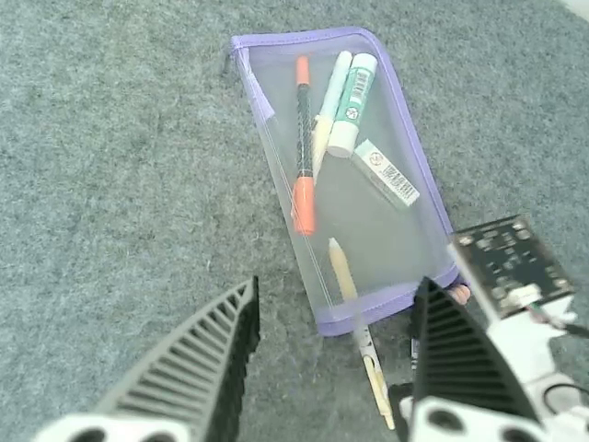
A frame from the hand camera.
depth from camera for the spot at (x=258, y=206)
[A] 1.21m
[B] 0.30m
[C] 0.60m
[B]
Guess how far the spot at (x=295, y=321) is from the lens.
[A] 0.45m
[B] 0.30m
[B]
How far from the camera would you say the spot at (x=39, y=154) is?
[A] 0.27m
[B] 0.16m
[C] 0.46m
[A]
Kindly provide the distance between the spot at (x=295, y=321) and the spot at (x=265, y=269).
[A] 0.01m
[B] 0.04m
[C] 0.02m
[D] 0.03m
[B]
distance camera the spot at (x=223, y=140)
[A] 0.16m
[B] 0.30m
[B]
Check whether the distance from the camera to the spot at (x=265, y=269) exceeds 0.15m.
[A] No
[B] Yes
[B]
